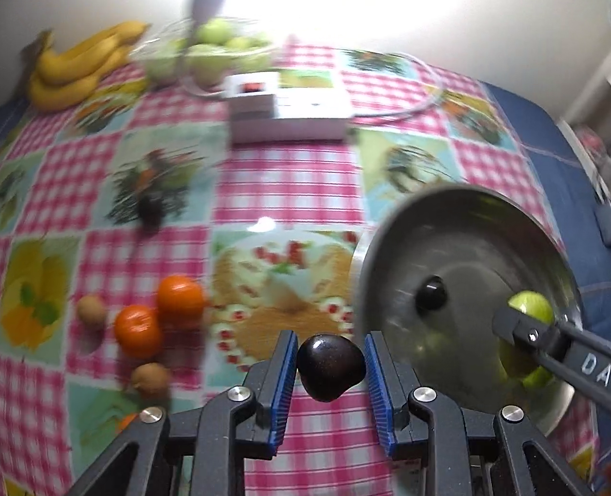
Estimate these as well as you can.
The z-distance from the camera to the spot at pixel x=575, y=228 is 264 millimetres.
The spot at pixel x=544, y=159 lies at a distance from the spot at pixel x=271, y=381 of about 462 millimetres.
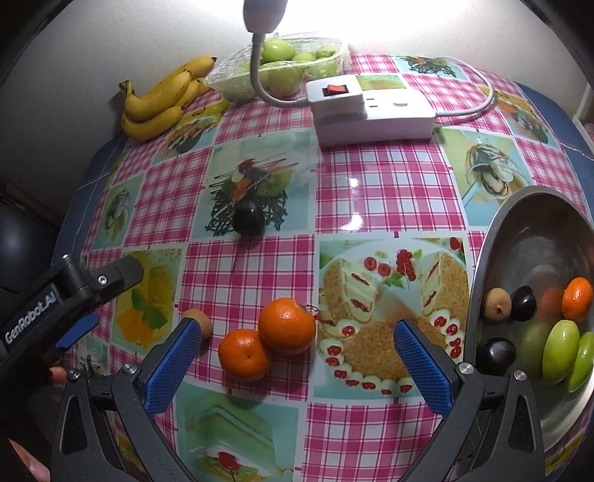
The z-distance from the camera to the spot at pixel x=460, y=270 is 133 millimetres.
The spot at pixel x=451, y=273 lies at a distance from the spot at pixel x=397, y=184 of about 83 millimetres.
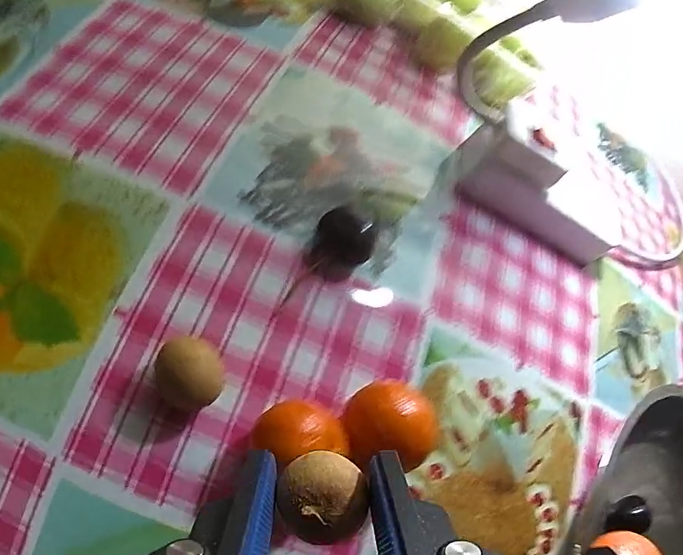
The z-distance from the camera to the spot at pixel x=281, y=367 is 183 millimetres.
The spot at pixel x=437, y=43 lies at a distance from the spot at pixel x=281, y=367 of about 248 millimetres.
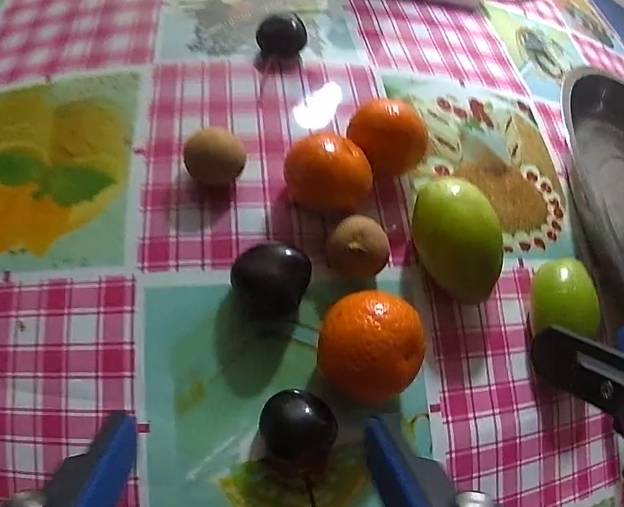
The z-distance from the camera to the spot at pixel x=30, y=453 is 120 millimetres.
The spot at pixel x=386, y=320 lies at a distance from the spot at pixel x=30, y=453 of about 141 millimetres.
